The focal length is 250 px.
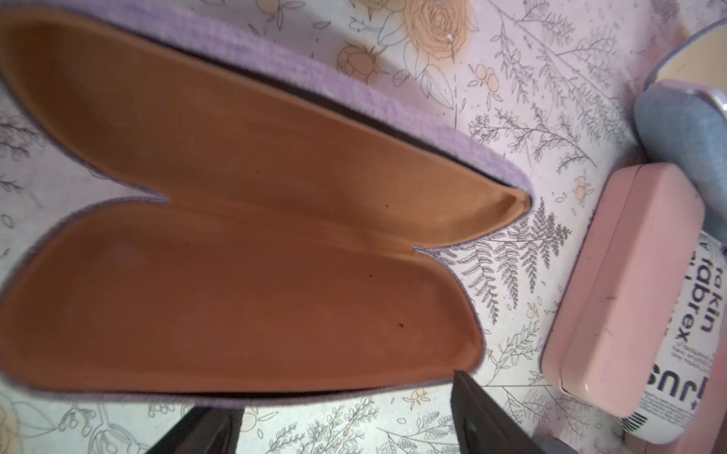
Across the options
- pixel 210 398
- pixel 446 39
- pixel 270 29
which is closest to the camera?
pixel 210 398

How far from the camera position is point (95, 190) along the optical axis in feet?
0.316

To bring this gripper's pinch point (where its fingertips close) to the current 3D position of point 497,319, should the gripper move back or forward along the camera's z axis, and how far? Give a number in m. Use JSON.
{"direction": "forward", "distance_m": 0.074}

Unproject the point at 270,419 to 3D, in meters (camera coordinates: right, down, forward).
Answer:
(-0.041, 0.084, 0.124)

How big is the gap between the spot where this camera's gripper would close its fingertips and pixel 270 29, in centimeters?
14.1

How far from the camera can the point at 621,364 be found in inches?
6.58

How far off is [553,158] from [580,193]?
0.126 feet

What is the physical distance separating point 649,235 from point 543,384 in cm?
11.9

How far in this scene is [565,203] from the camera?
18.3 centimetres

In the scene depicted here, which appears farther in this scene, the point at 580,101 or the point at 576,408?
the point at 576,408

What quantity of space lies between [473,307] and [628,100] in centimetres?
20.1

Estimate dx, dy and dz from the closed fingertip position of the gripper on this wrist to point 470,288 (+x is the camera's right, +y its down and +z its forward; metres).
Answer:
(0.072, -0.019, 0.065)

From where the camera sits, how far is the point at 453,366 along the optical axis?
11.9cm

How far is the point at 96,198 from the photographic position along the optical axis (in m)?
0.096

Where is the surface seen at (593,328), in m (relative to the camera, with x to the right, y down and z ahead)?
(0.154, 0.057, 0.164)

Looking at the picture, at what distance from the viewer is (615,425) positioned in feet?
0.741

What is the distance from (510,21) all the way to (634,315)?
0.636 ft

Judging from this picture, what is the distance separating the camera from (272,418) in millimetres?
125

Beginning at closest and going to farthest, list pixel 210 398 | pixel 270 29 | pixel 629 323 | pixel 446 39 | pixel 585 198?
pixel 210 398 → pixel 270 29 → pixel 446 39 → pixel 629 323 → pixel 585 198

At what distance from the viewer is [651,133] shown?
183 millimetres

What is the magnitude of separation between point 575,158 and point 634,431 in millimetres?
200

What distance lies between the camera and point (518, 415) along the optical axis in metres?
0.183

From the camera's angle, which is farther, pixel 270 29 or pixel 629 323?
pixel 629 323

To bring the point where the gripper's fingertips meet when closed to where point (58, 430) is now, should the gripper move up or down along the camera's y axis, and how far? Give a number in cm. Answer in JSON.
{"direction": "down", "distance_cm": 2.0}

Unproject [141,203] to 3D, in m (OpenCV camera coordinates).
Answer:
(-0.083, -0.011, 0.099)

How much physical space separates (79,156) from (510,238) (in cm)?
21.6

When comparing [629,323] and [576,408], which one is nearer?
[629,323]
